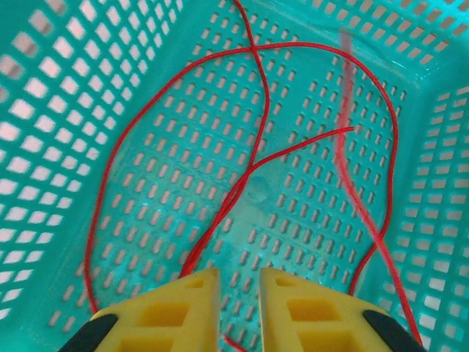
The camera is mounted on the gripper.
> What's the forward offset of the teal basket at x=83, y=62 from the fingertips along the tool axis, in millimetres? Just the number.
76
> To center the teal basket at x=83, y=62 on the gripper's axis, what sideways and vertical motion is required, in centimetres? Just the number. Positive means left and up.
(7.4, 6.1)
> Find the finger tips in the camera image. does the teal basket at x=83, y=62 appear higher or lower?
higher
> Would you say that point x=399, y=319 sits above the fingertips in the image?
no
